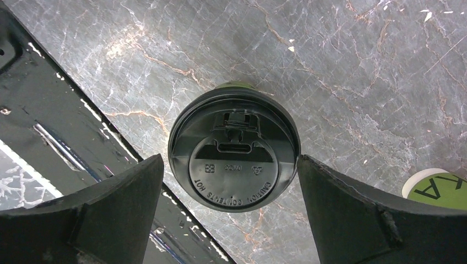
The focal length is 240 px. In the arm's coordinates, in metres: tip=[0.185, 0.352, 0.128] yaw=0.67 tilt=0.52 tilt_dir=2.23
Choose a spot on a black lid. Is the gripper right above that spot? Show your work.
Black lid: at (234, 140)
Where the gripper would land: (229, 157)
Gap right in the picture ~ 0.003 m
Gap up in the picture ~ 0.012 m
Picture right, in the arm's axes = (cos(yaw), sin(yaw)) = (cos(0.67), sin(0.67)) = (0.784, 0.621)
Picture up, in the arm's axes = (-sin(yaw), cos(yaw)) = (-0.621, 0.784)
Move = gap right * picture right + gap up * picture up = 0.003 * (0.784, 0.621) + 0.012 * (-0.621, 0.784) = (-0.005, 0.011) m
Goal = tip + move = (0.185, 0.352) + (-0.005, 0.011) = (0.180, 0.363) m
Length of the move = sqrt((-0.005)**2 + 0.011**2) = 0.012 m
Lined up (within 0.02 m)? 0.012 < 0.02, so yes
